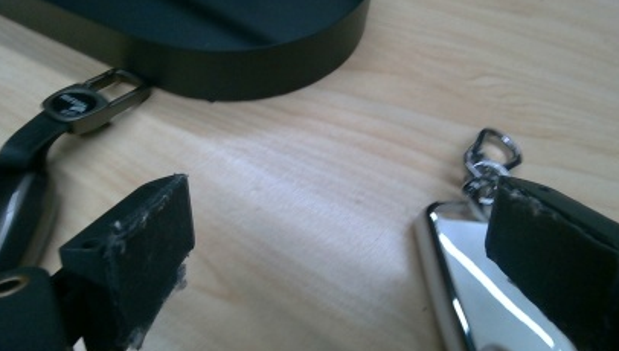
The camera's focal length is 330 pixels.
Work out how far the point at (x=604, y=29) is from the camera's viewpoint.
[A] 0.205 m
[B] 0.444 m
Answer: [A] 0.205 m
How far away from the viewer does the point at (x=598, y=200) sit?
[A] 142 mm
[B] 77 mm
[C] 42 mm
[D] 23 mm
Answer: [A] 142 mm
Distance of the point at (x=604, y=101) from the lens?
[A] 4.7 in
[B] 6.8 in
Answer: [B] 6.8 in
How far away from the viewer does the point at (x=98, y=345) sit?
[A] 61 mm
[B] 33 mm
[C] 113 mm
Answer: [A] 61 mm
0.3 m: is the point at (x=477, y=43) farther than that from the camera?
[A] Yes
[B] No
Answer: [B] No
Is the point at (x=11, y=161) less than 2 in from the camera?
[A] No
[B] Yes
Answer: [A] No
